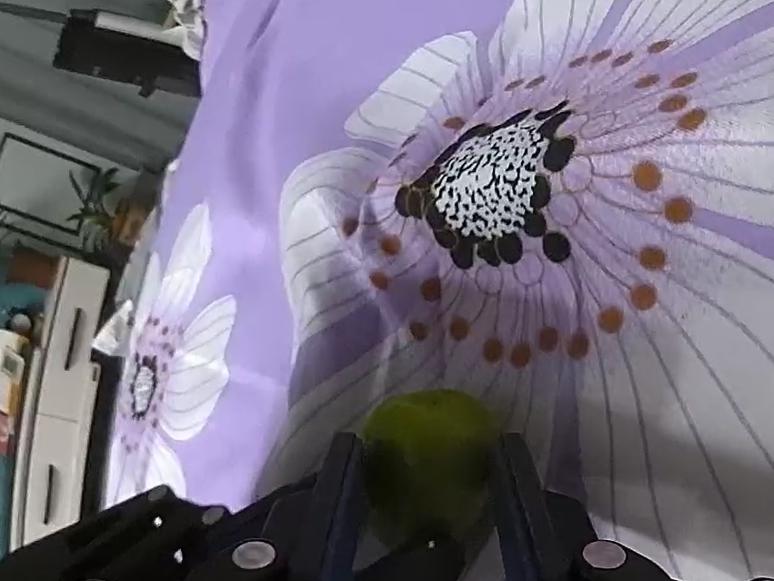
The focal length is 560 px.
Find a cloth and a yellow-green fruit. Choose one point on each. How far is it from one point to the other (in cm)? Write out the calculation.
Cloth: pixel (683, 69), depth ≈ 9.7 cm
Yellow-green fruit: pixel (430, 443), depth ≈ 11.7 cm
Gap across the image ≈ 9.2 cm
Depth gap = 11.7 - 9.7 = 2.0 cm
Straight-line distance = √(gap across the image² + depth gap²) = √(9.2² + 2.0²) = 9.4 cm
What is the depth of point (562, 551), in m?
0.08
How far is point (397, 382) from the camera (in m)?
0.15
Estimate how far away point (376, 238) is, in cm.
14.7
